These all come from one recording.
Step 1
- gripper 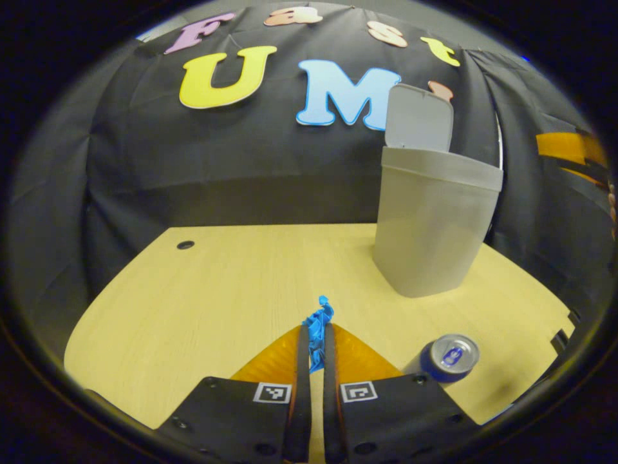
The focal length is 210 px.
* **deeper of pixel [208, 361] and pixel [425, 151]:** Pixel [425, 151].
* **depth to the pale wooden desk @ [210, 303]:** 32 centimeters.
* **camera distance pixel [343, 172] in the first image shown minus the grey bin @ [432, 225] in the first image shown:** 38 centimeters.
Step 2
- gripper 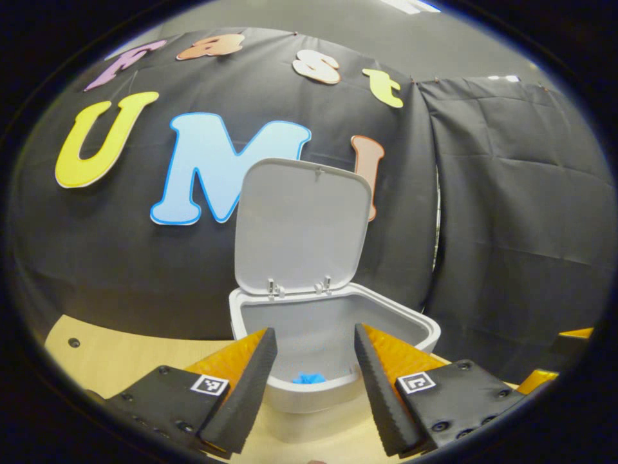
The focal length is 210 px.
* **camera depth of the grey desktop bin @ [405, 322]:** 21 centimeters.
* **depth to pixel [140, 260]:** 38 centimeters.
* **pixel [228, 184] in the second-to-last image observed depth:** 63 centimeters.
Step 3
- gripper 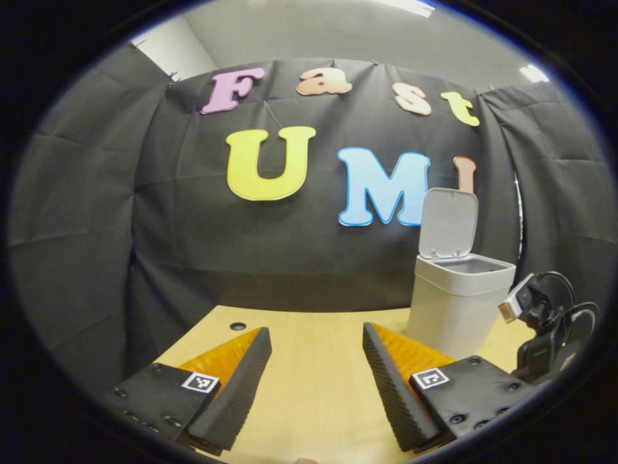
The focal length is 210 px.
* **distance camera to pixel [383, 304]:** 77 centimeters.
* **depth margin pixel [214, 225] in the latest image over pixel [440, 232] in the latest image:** 24 centimeters.
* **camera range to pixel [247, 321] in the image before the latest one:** 25 centimeters.
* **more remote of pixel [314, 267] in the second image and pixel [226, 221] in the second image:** Pixel [226, 221] in the second image.
